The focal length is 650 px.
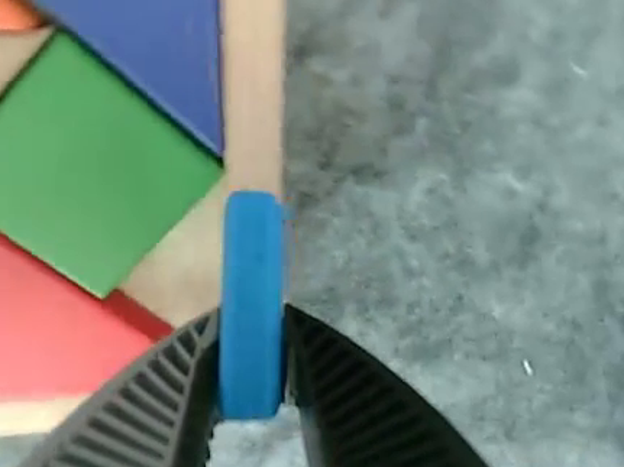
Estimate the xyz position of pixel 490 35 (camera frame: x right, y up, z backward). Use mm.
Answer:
(33, 37, -123)

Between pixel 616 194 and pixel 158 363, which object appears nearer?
pixel 158 363

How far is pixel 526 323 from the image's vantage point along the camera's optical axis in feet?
0.517

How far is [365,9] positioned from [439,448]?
7.5cm

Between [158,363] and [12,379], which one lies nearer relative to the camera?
[158,363]

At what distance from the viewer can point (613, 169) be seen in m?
0.141

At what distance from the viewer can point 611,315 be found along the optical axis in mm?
161

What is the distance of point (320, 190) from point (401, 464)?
0.061 m

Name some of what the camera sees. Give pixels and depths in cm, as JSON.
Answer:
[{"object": "tray", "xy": [252, 41], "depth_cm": 11.0}]

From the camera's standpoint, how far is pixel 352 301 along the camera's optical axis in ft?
0.482

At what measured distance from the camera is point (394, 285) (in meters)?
0.147

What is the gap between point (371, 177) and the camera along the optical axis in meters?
0.133

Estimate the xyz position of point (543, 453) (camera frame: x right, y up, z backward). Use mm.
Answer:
(64, -61, -180)

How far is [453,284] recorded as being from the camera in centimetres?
14.9

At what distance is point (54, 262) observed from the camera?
0.393ft

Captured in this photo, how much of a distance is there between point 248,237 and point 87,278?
3.6 centimetres

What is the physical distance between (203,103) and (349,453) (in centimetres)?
6.3

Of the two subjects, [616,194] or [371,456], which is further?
[616,194]
